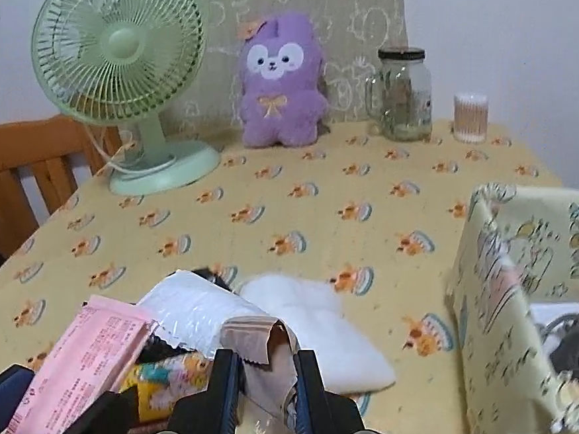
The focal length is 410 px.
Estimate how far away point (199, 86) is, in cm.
68.2
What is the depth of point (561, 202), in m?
0.20
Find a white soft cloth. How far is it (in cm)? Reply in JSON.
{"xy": [352, 364], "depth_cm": 21.7}
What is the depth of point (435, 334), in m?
0.26
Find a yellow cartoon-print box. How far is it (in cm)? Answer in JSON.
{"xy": [532, 245], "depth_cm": 22.1}
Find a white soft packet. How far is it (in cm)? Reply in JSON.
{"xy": [190, 307], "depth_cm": 14.2}
